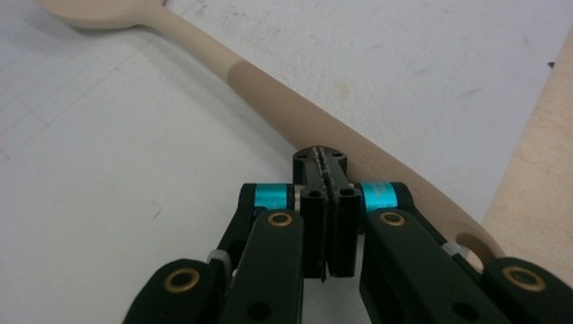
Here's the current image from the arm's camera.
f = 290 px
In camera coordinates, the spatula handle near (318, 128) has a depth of 4 inches.
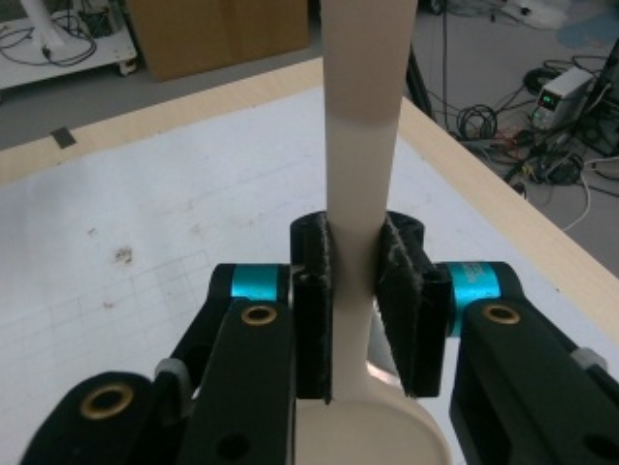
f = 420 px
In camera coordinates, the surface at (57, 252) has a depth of 16 inches.
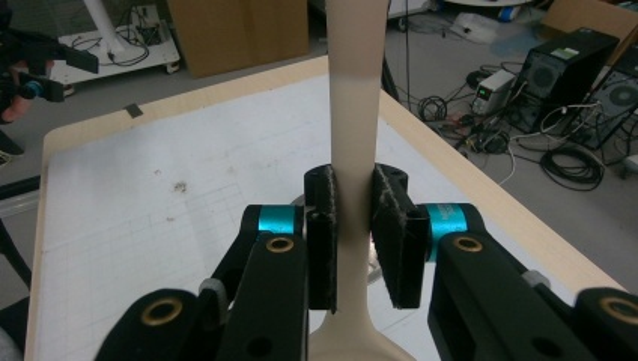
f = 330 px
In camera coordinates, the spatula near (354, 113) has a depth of 4 inches.
